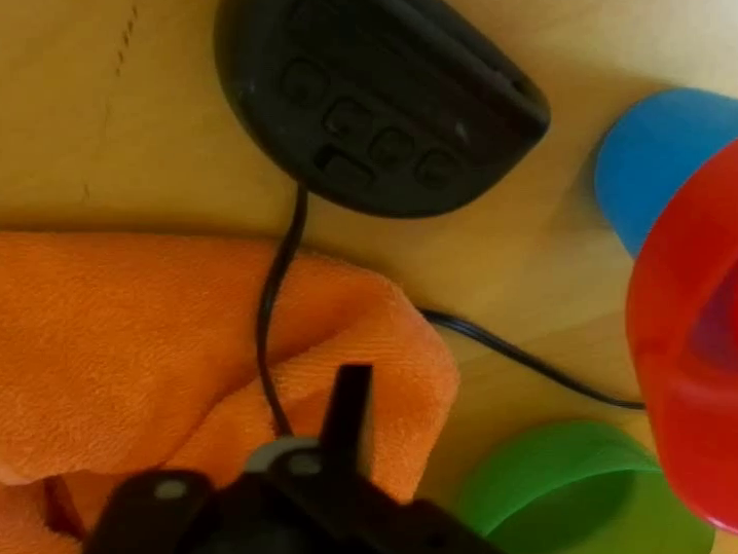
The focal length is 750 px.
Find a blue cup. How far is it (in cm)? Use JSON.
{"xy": [674, 150], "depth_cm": 23.0}
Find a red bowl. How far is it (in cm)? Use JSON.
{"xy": [720, 454], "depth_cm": 20.1}
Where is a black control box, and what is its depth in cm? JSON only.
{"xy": [379, 94], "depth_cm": 20.8}
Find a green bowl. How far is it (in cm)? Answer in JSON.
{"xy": [627, 515], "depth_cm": 38.2}
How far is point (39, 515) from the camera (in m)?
0.254
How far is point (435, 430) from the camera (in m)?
0.270
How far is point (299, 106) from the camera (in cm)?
20.6
